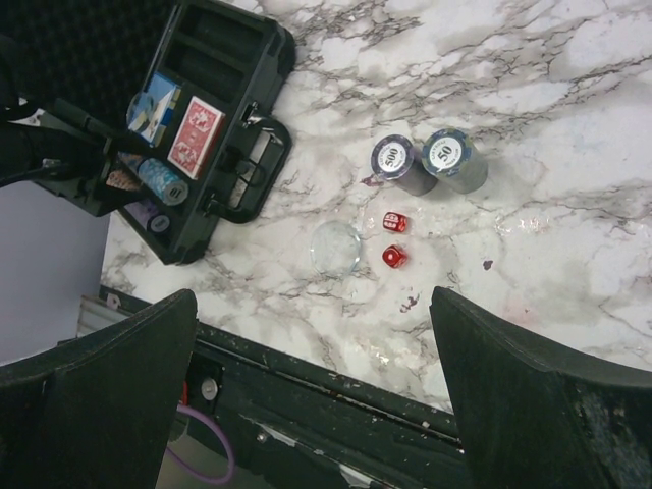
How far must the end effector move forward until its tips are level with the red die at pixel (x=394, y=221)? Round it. 19 centimeters ahead.
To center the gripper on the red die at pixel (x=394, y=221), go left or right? Right.
